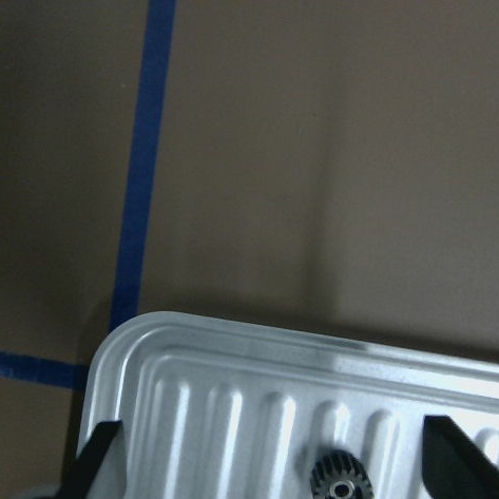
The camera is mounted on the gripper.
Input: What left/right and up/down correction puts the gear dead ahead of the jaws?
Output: That's 27 mm to the right and 29 mm down.
